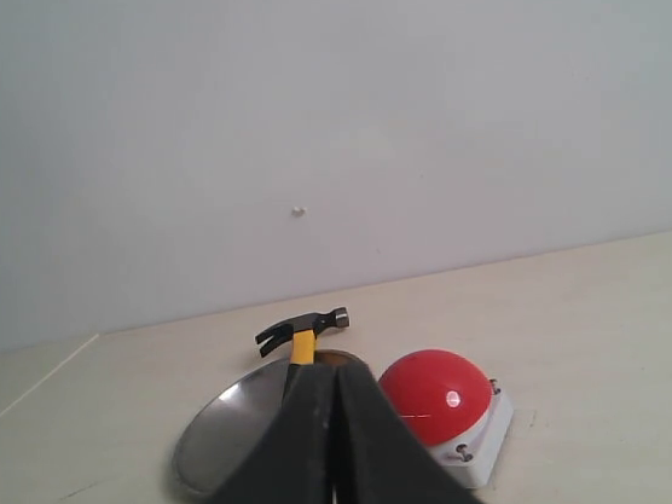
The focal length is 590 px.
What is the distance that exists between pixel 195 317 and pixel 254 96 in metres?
0.390

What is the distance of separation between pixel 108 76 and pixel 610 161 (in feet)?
1.989

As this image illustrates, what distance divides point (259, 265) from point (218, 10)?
337 millimetres

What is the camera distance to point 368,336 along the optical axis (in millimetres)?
656

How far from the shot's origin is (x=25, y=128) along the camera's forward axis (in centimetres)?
86.5

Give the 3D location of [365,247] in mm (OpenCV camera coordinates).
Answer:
(37, -6, 754)

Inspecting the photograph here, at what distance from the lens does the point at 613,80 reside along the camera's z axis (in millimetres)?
559

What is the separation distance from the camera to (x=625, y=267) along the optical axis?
0.577m

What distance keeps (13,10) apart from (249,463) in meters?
0.866

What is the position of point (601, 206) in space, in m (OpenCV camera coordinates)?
(0.273, -0.048, 0.621)

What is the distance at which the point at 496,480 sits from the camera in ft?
1.330

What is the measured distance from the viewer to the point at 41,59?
2.596 ft

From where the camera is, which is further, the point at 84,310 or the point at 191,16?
the point at 84,310

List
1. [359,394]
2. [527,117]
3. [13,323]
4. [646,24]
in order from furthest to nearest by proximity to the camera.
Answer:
[13,323]
[527,117]
[646,24]
[359,394]

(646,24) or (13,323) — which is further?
(13,323)

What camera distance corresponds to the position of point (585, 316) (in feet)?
1.742

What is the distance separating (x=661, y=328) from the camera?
0.478 m

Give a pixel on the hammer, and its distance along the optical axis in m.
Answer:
(303, 326), 0.670 m
